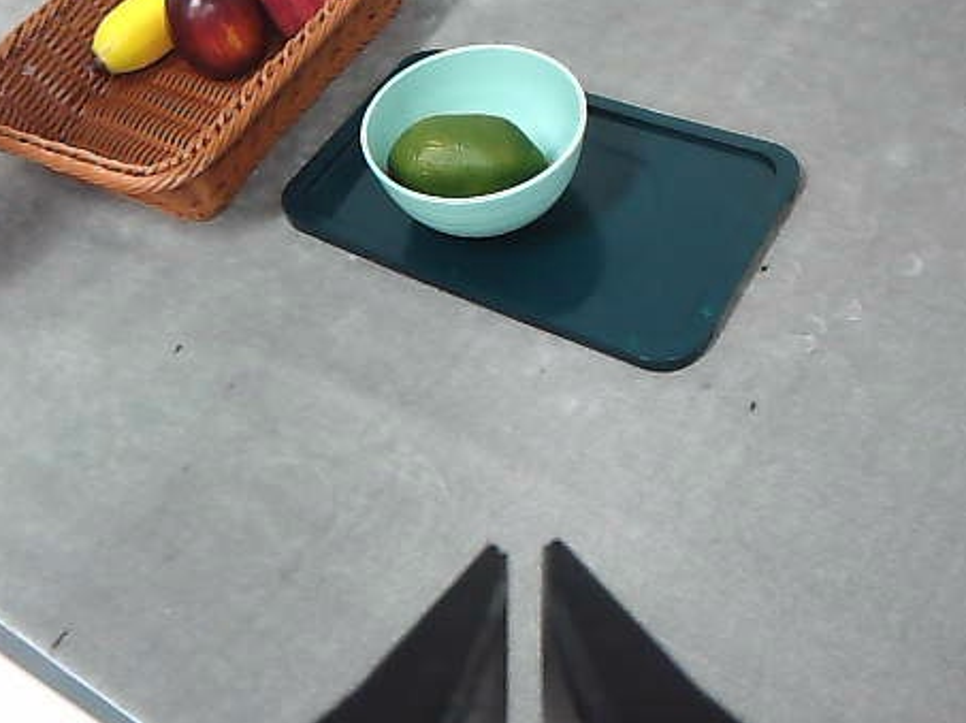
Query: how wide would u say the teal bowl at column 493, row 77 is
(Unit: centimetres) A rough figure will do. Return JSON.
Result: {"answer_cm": 12}
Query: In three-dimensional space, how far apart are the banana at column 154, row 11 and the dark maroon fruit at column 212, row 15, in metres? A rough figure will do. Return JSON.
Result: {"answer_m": 0.05}
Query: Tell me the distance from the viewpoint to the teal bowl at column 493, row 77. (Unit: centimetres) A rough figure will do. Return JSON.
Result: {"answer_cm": 54}
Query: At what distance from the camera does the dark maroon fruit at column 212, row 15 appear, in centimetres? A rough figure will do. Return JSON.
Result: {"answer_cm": 59}
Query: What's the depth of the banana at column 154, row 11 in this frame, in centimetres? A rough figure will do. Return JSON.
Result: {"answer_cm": 61}
